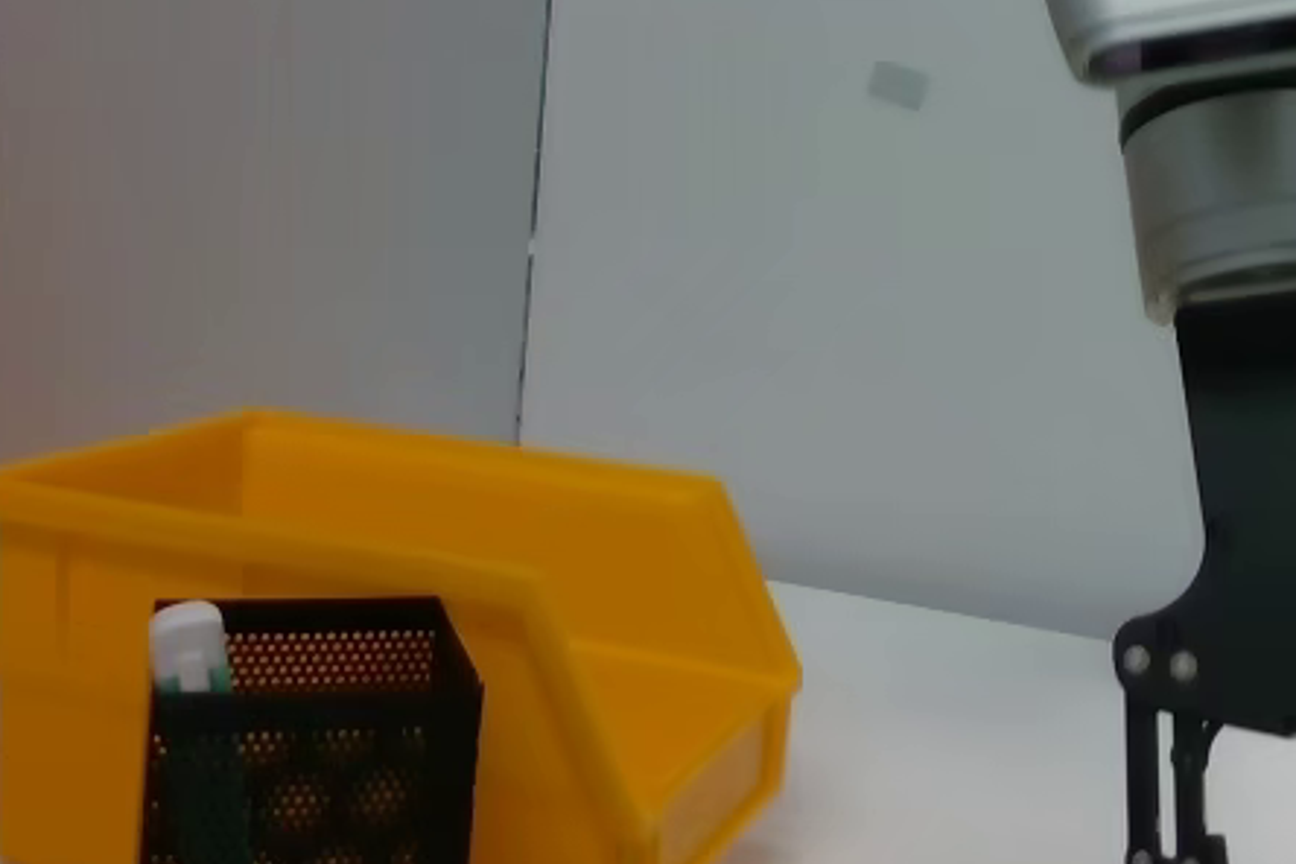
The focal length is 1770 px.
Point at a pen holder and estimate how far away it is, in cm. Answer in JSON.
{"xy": [310, 786], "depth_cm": 39.6}
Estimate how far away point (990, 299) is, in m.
0.914
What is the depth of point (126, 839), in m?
0.515
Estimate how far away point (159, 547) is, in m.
0.498
